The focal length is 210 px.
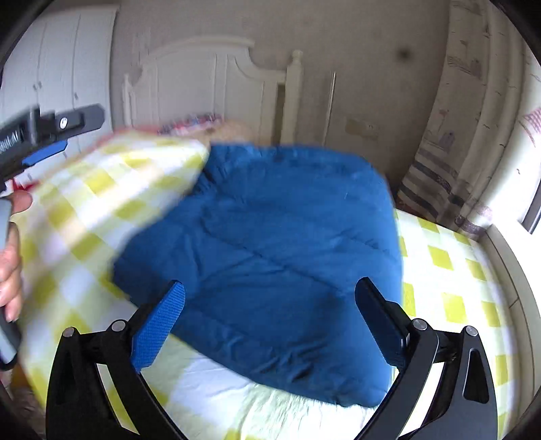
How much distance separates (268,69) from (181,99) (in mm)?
589

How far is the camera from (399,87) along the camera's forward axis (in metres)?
0.692

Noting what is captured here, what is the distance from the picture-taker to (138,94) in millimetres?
1113

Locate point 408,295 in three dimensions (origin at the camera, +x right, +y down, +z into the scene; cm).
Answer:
(16.1, 8.4, 19.8)

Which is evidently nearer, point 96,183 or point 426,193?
point 96,183

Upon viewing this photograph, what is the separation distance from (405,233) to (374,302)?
0.282 meters

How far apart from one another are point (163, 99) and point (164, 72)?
19.4 centimetres

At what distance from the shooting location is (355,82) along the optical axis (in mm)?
765

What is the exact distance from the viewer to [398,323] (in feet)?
0.220

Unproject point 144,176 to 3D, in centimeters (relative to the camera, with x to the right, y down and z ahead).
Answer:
(-25.0, -9.3, 34.6)

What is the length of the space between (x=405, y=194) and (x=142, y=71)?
71.15 inches

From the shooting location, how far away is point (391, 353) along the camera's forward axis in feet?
0.207

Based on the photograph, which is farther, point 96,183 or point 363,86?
point 363,86

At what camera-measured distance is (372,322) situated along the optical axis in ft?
0.277

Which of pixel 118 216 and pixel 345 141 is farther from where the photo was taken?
pixel 345 141

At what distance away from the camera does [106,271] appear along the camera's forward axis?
0.607ft

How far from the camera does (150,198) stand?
31.4 cm

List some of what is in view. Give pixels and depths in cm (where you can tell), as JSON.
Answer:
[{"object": "white headboard", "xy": [203, 84], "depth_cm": 96.3}, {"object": "yellow-and-white checked sheet", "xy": [449, 270], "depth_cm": 23.0}, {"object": "blue padded garment", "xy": [270, 216]}, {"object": "patterned curtain", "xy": [473, 118]}, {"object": "striped pillow", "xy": [192, 125], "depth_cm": 80.2}]
